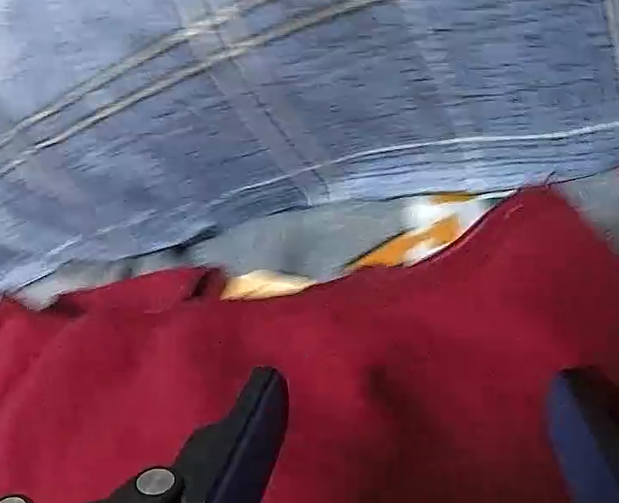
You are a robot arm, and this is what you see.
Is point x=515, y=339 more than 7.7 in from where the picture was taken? no
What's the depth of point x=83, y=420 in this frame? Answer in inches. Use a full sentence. In camera coordinates, point x=83, y=420 has a depth of 7.4 in.
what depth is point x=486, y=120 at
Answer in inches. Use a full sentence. Looking through the camera, point x=486, y=120 is about 8.0 in away.
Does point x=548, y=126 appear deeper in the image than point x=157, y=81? no
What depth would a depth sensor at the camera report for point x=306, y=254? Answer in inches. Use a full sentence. From the viewpoint of this photo, point x=306, y=254 is 9.8 in away.
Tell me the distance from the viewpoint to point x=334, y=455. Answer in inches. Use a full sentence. The estimated depth of point x=334, y=455 from the camera is 5.1 in.
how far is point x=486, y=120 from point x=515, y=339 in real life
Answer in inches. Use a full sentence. The 3D distance between point x=515, y=339 and point x=486, y=120 comes to 4.4 in.
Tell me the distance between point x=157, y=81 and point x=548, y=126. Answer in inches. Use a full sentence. From point x=157, y=81 to point x=548, y=126 it is 7.0 in.
